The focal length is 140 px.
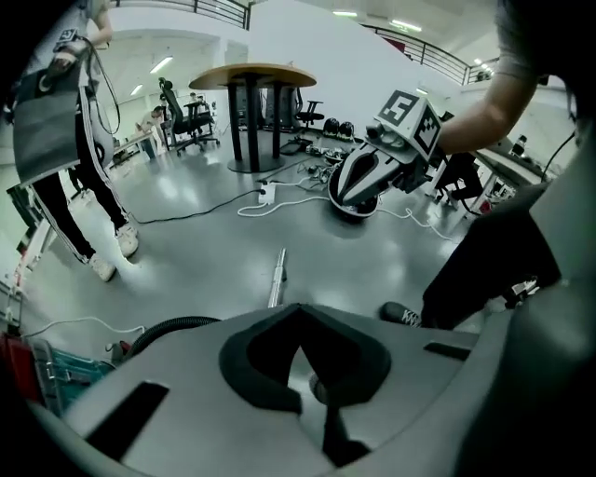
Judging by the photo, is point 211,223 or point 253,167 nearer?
point 211,223

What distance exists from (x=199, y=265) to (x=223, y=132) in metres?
3.282

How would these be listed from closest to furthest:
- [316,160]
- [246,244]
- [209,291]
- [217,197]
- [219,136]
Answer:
[209,291] → [246,244] → [217,197] → [316,160] → [219,136]

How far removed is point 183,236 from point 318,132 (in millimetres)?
3354

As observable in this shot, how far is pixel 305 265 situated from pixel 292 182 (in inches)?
27.42

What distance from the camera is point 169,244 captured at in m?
0.559

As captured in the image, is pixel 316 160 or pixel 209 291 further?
pixel 316 160

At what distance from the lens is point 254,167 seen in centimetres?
107.4

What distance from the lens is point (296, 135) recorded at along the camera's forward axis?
7.817 feet

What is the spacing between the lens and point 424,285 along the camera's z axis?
532mm

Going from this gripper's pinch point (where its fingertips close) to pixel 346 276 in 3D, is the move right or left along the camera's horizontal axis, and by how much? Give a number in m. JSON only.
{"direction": "right", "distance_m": 0.190}

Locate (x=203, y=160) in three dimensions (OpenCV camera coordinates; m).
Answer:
(-1.063, -0.847, 1.286)

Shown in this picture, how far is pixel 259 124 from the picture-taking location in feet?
8.833

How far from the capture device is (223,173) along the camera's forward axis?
1.049 meters

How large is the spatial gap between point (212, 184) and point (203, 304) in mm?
850

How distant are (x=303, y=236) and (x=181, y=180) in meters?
1.216

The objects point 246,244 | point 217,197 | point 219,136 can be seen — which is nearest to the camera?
point 246,244

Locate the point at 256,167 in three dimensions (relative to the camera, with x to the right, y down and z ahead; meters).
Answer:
(-0.351, -0.577, 1.079)

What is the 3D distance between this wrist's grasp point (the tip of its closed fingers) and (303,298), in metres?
0.407

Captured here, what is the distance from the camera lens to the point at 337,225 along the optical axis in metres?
0.743

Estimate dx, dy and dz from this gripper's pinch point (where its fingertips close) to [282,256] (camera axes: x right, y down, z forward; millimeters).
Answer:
(-73, 29, 450)

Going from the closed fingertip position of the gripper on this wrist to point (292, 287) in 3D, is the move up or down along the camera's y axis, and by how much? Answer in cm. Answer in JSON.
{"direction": "down", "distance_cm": 13.6}

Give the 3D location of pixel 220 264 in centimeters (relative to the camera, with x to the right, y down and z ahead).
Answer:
(-32.1, 11.4, 52.8)

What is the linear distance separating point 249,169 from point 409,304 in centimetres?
139.4

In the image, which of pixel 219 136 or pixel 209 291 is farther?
pixel 219 136

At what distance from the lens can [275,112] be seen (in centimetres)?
104.0

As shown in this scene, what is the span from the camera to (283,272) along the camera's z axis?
515 millimetres
